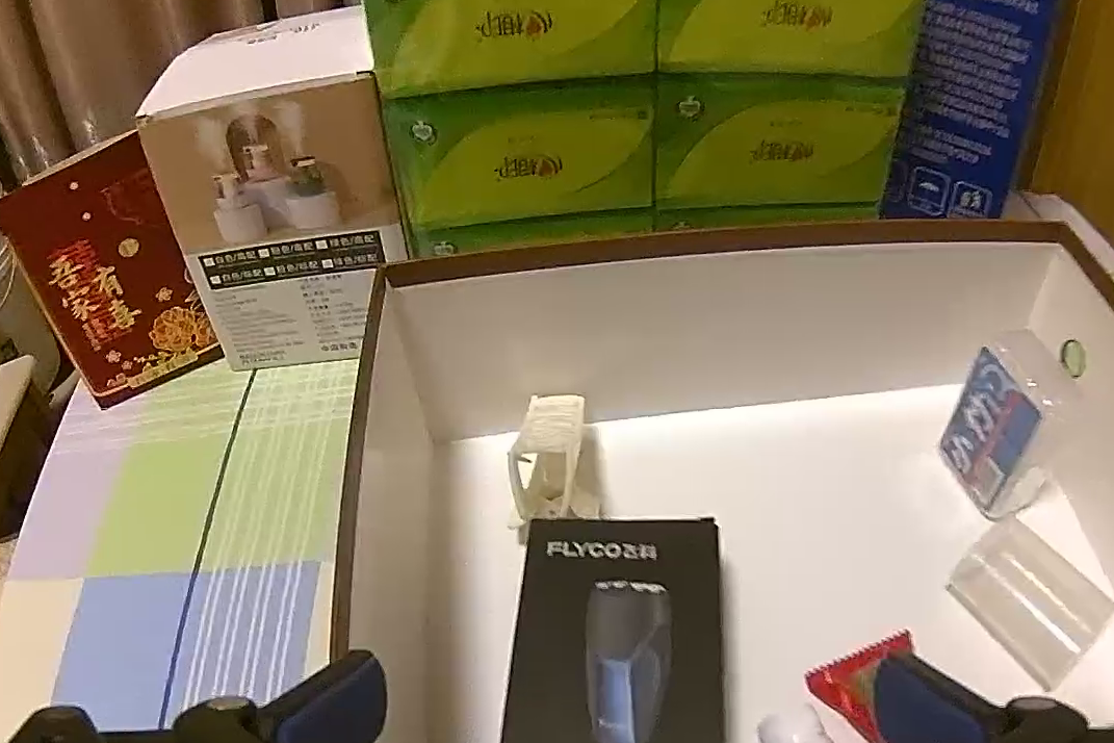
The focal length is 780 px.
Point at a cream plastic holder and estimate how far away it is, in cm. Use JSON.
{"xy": [550, 461], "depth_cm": 32.6}
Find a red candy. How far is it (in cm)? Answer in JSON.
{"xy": [842, 690], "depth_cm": 31.5}
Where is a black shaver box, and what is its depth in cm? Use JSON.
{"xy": [613, 674], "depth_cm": 28.2}
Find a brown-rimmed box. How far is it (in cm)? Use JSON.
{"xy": [722, 248], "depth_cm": 34.1}
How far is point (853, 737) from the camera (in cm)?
30.9
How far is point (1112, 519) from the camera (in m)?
0.345
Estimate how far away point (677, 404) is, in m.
0.417
